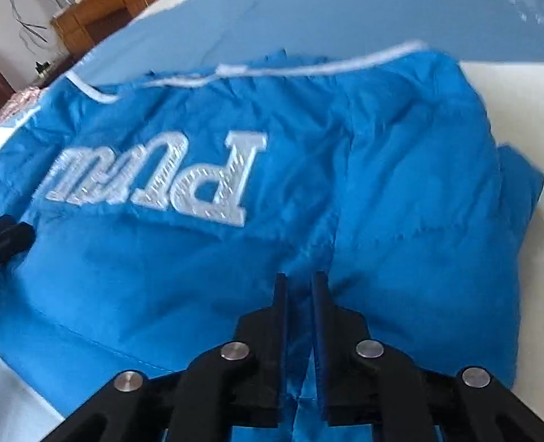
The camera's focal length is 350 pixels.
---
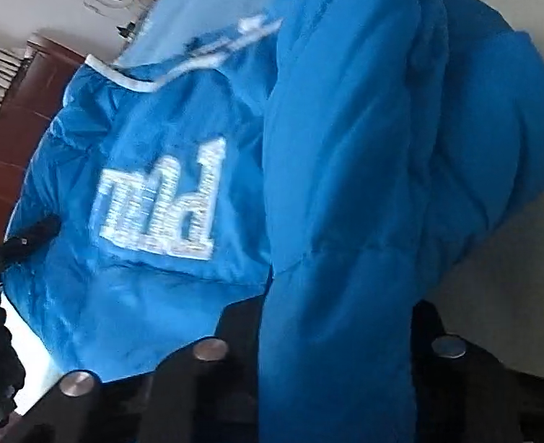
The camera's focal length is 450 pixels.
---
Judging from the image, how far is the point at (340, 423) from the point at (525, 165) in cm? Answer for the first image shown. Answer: A string stretched from the point at (340, 423) to the point at (525, 165) would measure 15.8 cm.
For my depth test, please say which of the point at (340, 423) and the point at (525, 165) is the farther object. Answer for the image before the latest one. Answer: Looking at the point at (340, 423) and the point at (525, 165), the one further back is the point at (525, 165).
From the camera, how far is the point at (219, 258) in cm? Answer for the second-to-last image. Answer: Looking through the camera, the point at (219, 258) is about 15.2 cm away.
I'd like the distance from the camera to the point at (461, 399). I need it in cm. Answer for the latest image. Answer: In camera coordinates, the point at (461, 399) has a depth of 7.0 cm.
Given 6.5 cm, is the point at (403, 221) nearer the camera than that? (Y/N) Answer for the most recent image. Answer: N
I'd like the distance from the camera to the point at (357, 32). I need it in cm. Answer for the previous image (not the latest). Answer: Measured from the camera, the point at (357, 32) is 32.0 cm away.
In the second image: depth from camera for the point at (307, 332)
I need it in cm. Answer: The depth at the point at (307, 332) is 7.9 cm.
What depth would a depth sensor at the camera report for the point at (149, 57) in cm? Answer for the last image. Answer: The depth at the point at (149, 57) is 56.8 cm.
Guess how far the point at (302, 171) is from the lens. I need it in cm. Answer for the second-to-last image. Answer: The depth of the point at (302, 171) is 16.7 cm.
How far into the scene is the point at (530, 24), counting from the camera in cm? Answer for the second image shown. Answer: Measured from the camera, the point at (530, 24) is 15.4 cm away.
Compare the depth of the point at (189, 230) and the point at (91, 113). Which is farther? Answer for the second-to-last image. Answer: Between the point at (189, 230) and the point at (91, 113), the greater distance from the camera belongs to the point at (91, 113).
